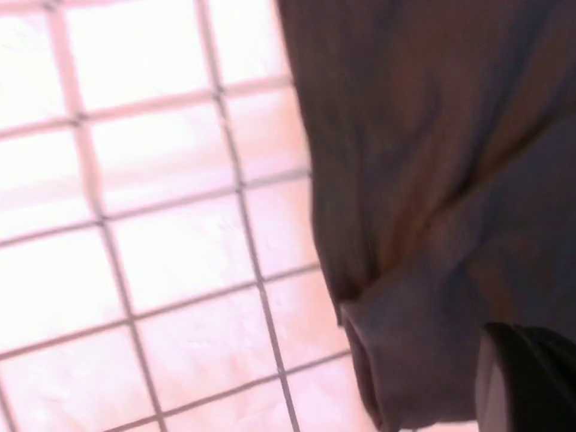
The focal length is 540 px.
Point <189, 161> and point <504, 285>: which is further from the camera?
point <504, 285>

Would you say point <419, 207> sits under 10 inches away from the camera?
yes

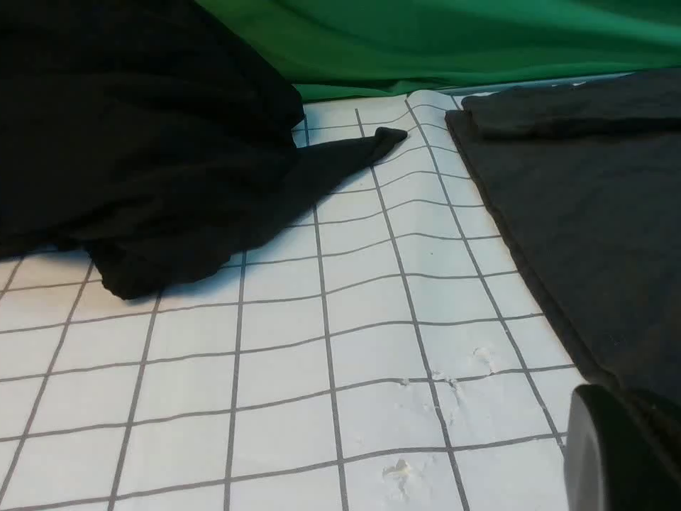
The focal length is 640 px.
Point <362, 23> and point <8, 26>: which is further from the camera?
point <362, 23>

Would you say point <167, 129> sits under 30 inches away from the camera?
yes

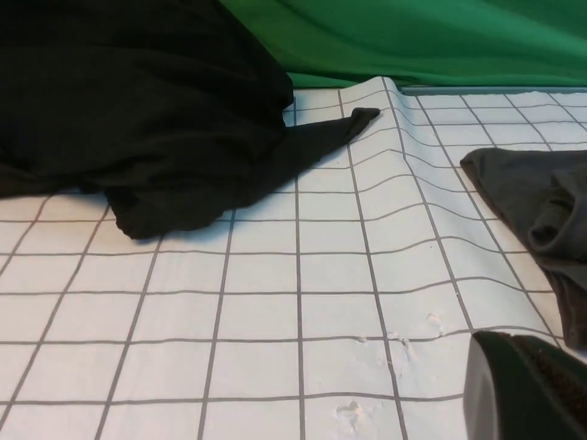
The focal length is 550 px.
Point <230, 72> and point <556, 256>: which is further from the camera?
point <230, 72>

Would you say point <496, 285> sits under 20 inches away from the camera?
yes

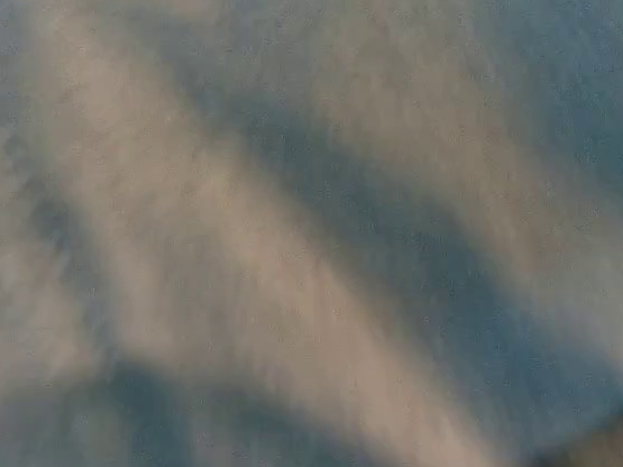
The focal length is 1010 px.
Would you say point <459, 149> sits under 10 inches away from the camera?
yes

